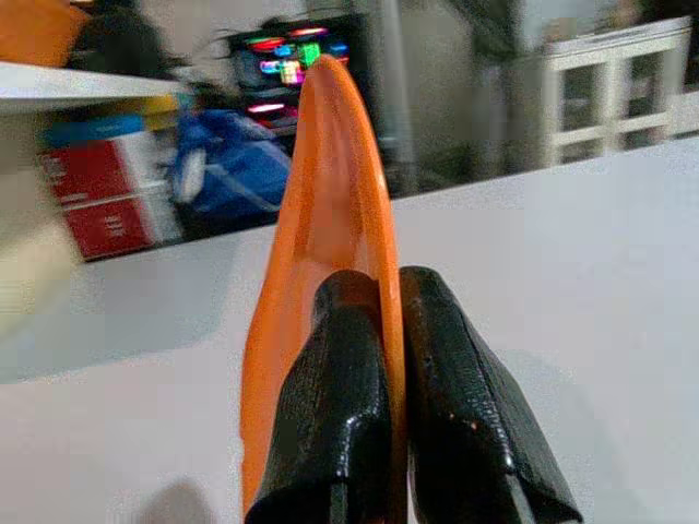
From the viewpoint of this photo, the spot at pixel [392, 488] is 6.6 cm away.
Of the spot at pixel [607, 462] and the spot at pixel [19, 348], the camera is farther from the spot at pixel [19, 348].
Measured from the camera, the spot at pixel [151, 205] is 84.8 cm away.
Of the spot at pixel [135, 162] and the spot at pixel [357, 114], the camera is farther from the spot at pixel [135, 162].
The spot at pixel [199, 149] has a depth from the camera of 88.9 cm.
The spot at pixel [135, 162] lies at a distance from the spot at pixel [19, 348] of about 42.2 cm.
